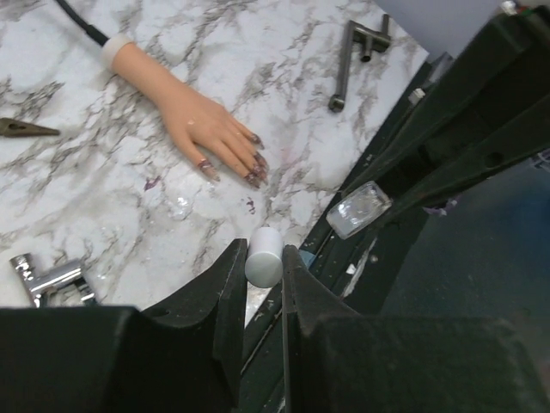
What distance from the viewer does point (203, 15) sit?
530 millimetres

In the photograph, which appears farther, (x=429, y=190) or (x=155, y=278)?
(x=155, y=278)

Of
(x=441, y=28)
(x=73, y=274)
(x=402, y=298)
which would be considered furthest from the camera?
(x=441, y=28)

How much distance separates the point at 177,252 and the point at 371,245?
28.9 centimetres

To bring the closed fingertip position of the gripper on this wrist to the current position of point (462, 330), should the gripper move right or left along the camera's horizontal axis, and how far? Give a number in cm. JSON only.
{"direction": "right", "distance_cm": 2.5}

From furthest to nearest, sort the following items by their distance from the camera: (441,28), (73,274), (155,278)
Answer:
(441,28) → (155,278) → (73,274)

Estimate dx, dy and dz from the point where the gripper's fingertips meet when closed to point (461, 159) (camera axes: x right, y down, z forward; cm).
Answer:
(10.7, -4.7, 3.3)

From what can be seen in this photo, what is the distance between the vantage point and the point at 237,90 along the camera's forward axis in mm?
515

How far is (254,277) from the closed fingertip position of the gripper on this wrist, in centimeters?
2.1

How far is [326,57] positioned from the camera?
59.6 centimetres

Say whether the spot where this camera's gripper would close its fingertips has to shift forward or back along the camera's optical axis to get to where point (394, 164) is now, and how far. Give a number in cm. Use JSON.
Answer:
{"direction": "forward", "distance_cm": 5.9}

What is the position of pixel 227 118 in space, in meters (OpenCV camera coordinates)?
(-0.069, -0.128, 0.466)

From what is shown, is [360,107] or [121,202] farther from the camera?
[360,107]

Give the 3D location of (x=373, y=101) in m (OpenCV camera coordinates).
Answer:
(0.174, -0.198, 0.607)

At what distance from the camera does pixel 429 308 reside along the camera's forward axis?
52.8cm

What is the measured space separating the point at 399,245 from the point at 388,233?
27 mm

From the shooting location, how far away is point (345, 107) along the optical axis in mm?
579

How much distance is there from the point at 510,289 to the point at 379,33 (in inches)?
20.62

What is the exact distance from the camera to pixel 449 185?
18.9cm

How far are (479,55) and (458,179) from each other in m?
0.063

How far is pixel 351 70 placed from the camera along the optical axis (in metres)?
0.609

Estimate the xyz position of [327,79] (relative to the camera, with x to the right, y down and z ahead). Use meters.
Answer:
(0.088, -0.228, 0.583)

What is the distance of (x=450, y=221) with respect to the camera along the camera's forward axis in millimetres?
592

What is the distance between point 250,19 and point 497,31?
496 mm

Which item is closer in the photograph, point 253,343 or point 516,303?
point 253,343

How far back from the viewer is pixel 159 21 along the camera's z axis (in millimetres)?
500
